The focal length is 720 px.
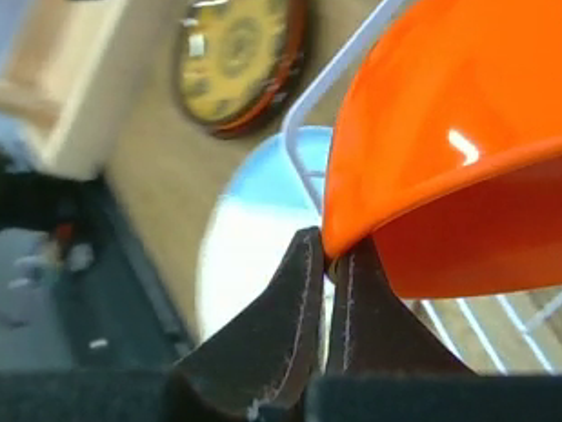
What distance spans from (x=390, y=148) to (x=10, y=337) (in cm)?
87.4

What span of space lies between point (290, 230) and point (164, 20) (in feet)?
1.087

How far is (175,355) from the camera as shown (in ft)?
2.107

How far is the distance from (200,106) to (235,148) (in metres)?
0.047

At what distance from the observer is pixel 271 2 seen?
23.17 inches

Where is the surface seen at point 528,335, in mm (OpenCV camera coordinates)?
(138, 70, 393)

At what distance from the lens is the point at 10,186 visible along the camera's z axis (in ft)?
2.539

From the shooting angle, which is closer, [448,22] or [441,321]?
[448,22]

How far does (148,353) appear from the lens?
0.674 metres

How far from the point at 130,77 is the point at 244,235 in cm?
28.9

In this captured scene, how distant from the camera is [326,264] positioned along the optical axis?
128 mm

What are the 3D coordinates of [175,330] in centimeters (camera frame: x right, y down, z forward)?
(-9.1, 10.3, 65.1)

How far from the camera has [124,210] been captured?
757 millimetres

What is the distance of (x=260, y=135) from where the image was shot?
1.990ft

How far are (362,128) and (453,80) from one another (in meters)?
0.021

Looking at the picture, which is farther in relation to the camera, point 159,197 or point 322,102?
point 159,197

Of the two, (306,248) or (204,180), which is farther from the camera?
(204,180)

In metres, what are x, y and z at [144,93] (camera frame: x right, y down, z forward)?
(-0.143, -0.125, 0.770)

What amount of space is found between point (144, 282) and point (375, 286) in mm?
607

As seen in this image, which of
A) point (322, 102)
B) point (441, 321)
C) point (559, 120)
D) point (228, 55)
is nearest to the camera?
point (559, 120)

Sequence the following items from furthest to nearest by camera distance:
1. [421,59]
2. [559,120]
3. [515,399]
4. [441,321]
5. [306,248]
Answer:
[441,321] > [306,248] > [421,59] > [559,120] > [515,399]

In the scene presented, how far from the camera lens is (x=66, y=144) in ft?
2.582

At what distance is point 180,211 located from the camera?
67.8 centimetres
